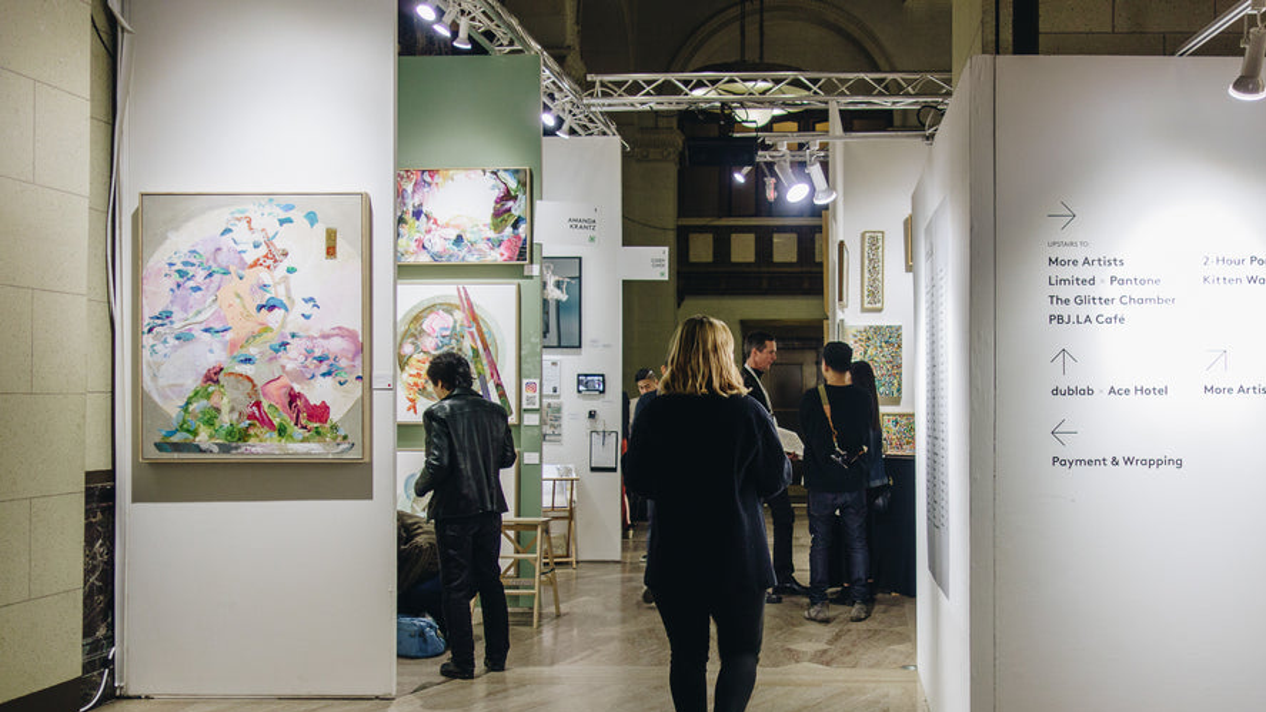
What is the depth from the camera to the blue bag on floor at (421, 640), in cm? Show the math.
Edge pixels: (396, 640), (445, 640)
Physical size across the view ≈ 26.2 cm
Apparent size = 445 - 396 = 49 px
Focal length ≈ 1080 px
Depth = focal length · physical size / apparent size = 1080 · 26.2 / 49 = 577.5 cm
